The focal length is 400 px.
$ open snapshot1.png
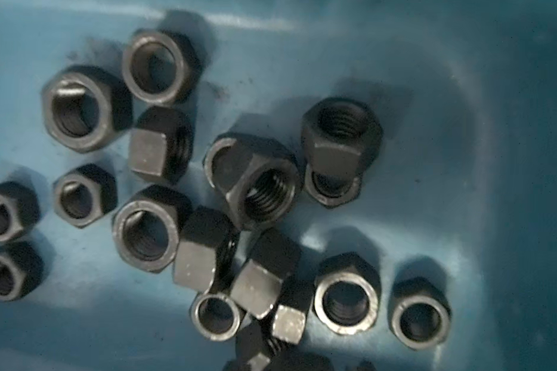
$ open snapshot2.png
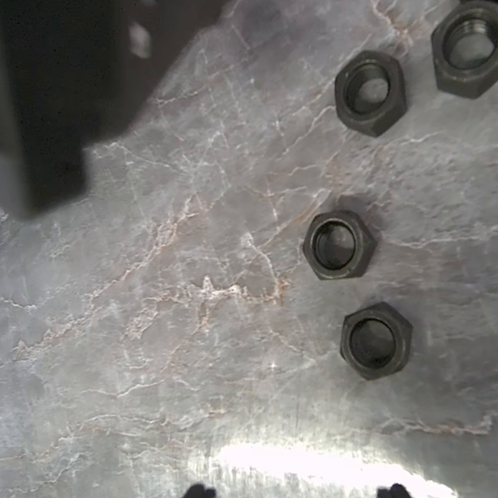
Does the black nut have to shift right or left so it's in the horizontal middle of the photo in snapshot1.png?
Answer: right
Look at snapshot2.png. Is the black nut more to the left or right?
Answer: right
